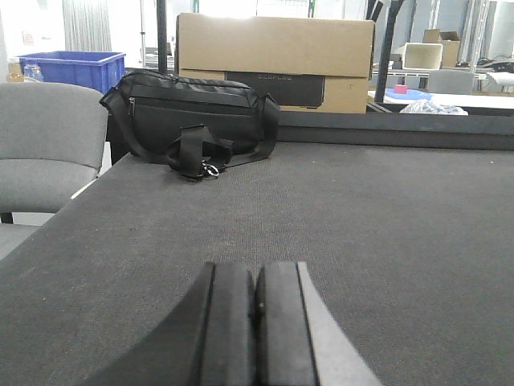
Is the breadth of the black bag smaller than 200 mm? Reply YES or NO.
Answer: NO.
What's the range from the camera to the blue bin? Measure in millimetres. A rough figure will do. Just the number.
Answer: 1471
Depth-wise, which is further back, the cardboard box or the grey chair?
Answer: grey chair
